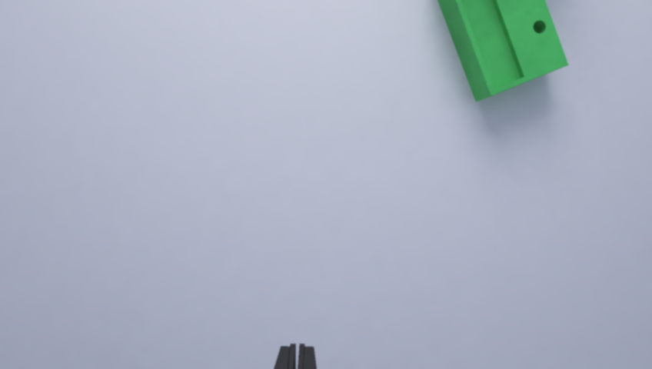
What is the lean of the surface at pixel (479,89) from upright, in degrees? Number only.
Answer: 0
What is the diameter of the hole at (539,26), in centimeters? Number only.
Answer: 1.3
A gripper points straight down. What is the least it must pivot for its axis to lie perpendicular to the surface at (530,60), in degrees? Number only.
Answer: 0
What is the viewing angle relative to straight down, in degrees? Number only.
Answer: 4
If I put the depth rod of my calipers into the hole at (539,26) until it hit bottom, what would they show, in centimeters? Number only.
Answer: 1.5
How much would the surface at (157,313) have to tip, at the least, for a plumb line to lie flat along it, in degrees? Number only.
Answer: 90
